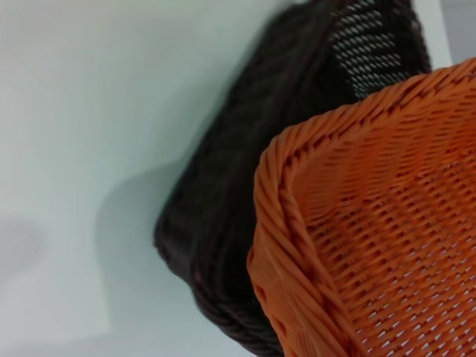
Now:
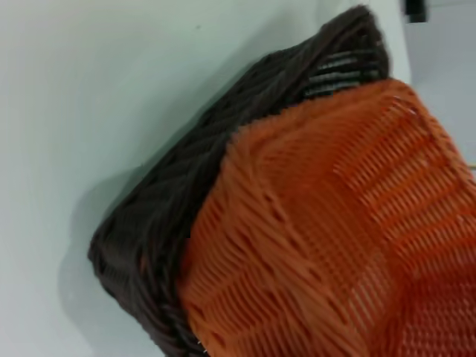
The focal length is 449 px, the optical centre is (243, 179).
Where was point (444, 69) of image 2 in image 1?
out of view
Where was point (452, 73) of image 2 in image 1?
out of view
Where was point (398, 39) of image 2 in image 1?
[446, 41]
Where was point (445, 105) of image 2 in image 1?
out of view
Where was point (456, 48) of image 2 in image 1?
out of view
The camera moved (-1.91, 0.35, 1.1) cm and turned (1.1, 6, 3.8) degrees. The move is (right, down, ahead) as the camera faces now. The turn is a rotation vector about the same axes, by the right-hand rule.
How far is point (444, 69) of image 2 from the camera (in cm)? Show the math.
In image 1: out of view, so can't triangulate
Estimated depth ≈ 70.3 cm
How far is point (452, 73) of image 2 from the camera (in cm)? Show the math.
In image 1: out of view, so can't triangulate
Estimated depth ≈ 70.2 cm
